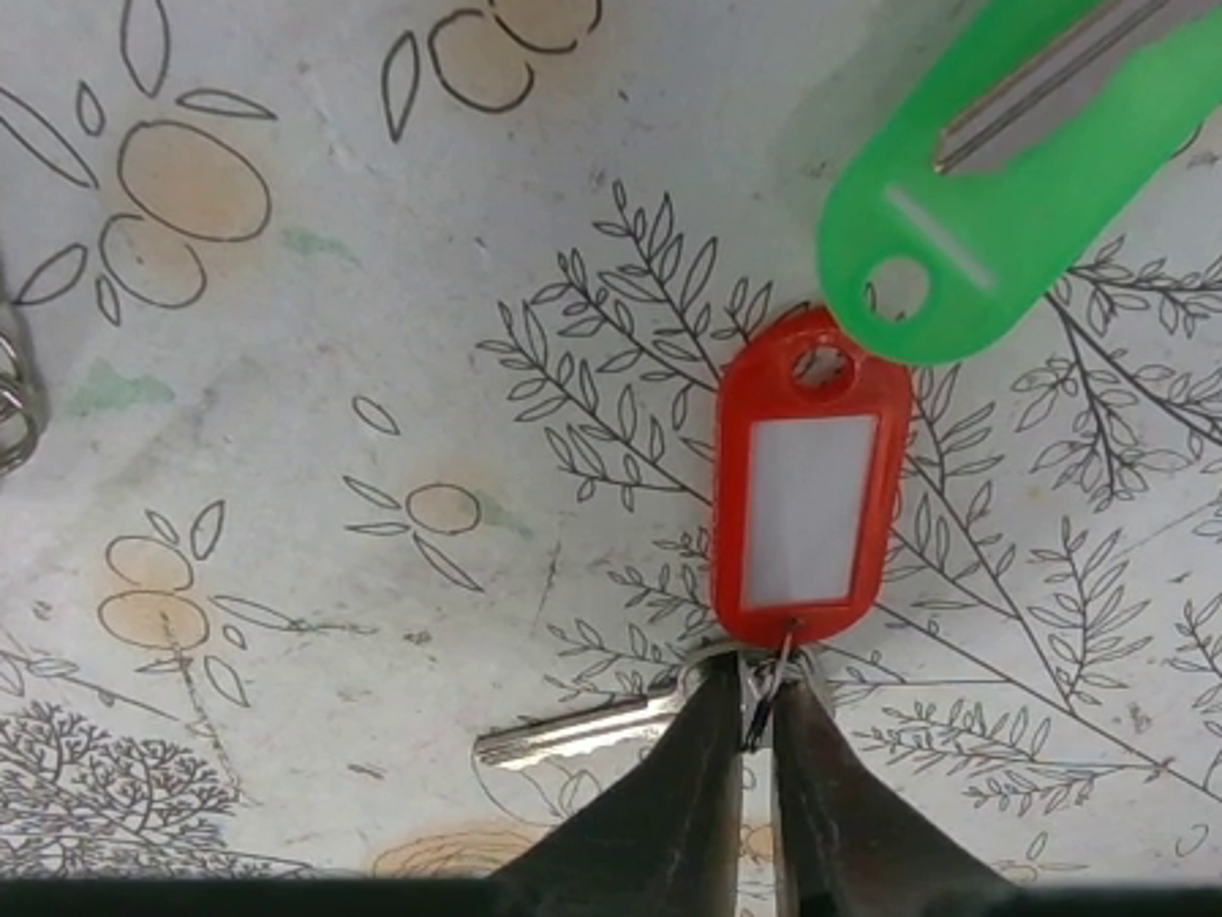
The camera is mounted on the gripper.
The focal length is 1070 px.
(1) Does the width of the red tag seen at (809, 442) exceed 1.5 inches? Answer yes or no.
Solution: no
